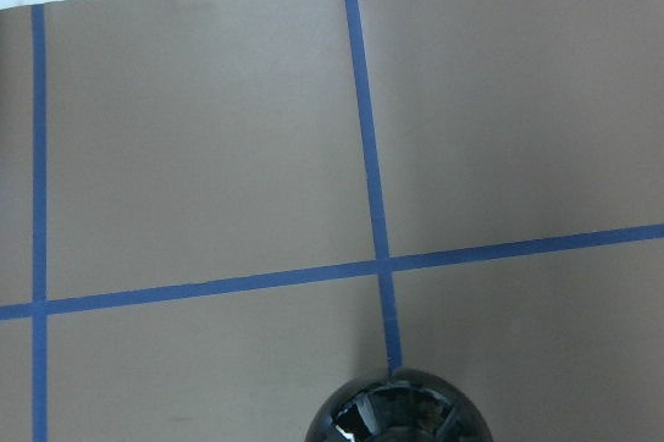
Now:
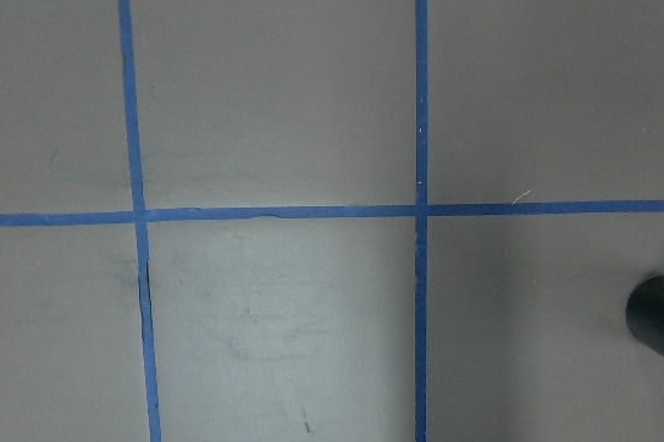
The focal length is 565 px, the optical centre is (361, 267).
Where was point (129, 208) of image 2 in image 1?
out of view
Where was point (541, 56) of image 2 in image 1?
out of view
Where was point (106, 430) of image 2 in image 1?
out of view
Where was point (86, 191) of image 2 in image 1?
out of view
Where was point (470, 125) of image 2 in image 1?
out of view
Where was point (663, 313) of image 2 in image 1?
out of view
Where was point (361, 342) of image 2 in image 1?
out of view
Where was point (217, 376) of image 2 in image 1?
out of view
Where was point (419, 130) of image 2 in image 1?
out of view
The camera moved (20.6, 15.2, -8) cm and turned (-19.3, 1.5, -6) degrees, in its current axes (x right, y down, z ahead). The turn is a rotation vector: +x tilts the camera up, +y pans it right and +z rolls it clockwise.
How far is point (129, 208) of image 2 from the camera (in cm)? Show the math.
Same point in image 1: out of view, so can't triangulate
Depth by eye ~ 48.1 cm
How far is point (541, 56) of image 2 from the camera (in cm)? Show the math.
Same point in image 1: out of view, so can't triangulate
Depth by eye ~ 46.3 cm
